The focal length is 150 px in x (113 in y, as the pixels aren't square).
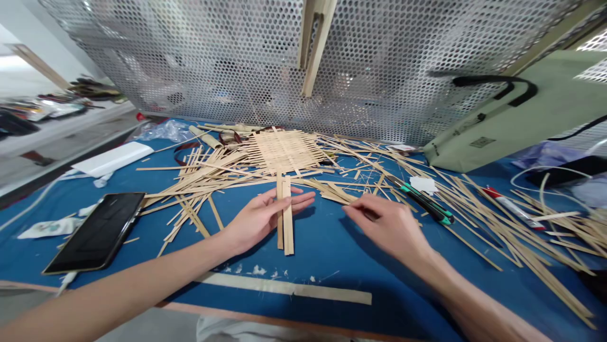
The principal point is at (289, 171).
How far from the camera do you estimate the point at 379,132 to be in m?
0.53

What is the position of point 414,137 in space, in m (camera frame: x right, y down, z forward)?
(0.442, -0.161, 0.530)

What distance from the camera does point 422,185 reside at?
15.75 inches

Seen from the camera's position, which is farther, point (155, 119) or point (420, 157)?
point (155, 119)

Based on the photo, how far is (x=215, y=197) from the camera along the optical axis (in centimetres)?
33.9

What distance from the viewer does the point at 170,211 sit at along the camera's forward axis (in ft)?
1.01

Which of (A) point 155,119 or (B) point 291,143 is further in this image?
(A) point 155,119

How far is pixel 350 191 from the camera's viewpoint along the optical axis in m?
0.38

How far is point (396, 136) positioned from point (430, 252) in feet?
1.64

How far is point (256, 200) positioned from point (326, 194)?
17.7 centimetres

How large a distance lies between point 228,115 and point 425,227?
27.92 inches

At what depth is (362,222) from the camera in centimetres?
23.4

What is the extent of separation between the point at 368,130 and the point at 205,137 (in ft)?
1.79

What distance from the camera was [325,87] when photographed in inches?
16.28

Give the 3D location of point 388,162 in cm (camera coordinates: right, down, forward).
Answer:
(31.3, -3.8, 47.5)

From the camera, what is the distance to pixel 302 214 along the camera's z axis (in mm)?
318

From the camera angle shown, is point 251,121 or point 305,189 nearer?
point 305,189

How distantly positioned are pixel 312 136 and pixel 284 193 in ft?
0.98

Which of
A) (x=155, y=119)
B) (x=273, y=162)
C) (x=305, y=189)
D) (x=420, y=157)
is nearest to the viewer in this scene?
(x=305, y=189)

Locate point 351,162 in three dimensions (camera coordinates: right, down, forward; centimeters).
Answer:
(19.5, -3.9, 46.9)

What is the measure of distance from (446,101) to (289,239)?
0.61 meters

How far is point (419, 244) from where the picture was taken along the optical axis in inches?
7.78

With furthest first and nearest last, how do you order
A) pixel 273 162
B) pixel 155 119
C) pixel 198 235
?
1. pixel 155 119
2. pixel 273 162
3. pixel 198 235
